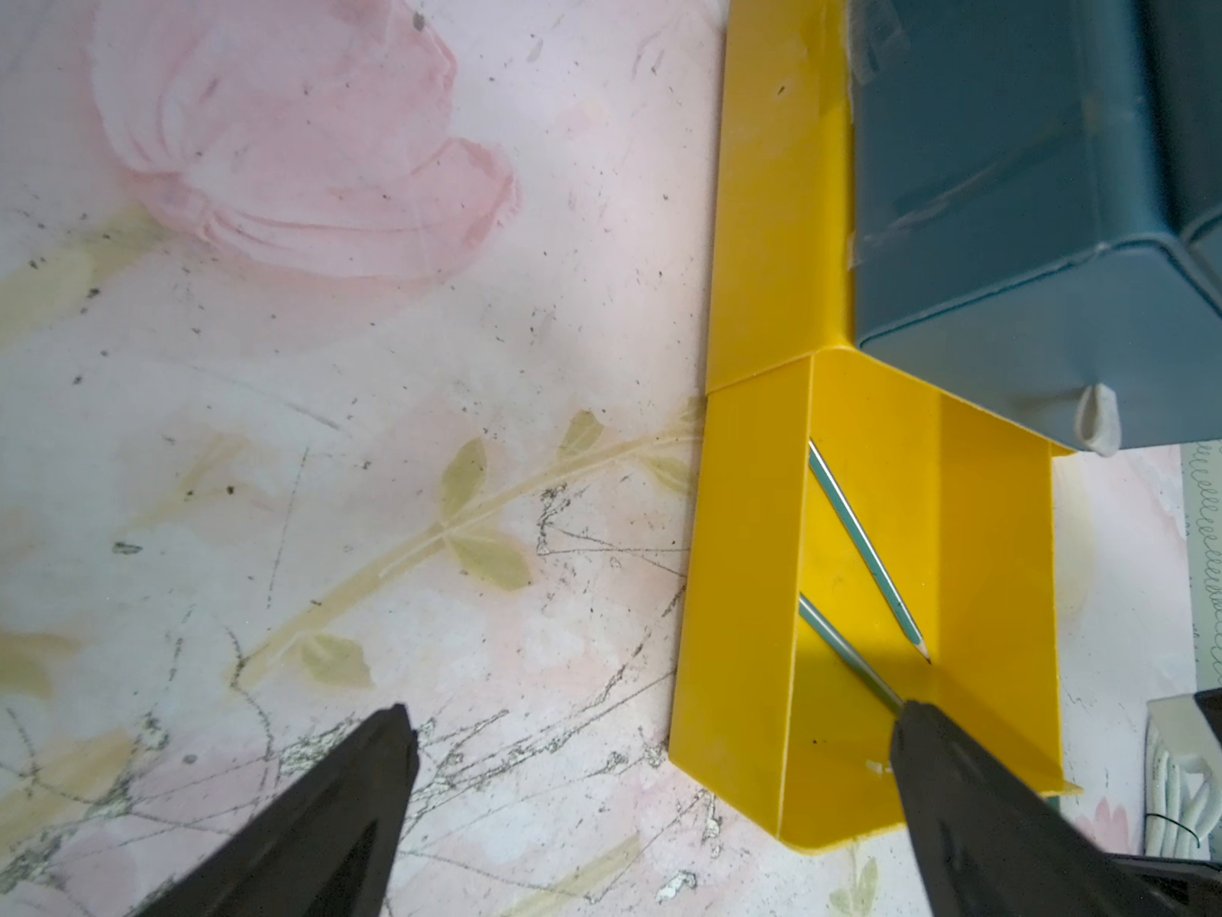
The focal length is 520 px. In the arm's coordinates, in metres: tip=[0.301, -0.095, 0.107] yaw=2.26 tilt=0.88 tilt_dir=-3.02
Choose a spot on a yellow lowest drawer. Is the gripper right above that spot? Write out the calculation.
Yellow lowest drawer: pixel (780, 724)
Spot straight below the gripper: (505, 671)
Gap right in the picture ≈ 0.064 m
Gap up in the picture ≈ -0.012 m
Picture right, in the arm's axes = (cos(yaw), sin(yaw)) = (cos(2.26), sin(2.26)) = (-0.636, 0.772)
Picture up, in the arm's axes = (-sin(yaw), cos(yaw)) = (-0.772, -0.636)
Move = gap right × picture right + gap up × picture up = 0.064 × (-0.636, 0.772) + (-0.012) × (-0.772, -0.636) = (-0.031, 0.057) m
Target = tip + move = (0.301, -0.095) + (-0.031, 0.057) = (0.270, -0.038) m
Distance to move = √((-0.031)² + 0.057²) = 0.065 m
Lined up (within 0.02 m)? 0.065 ≥ 0.02, so no
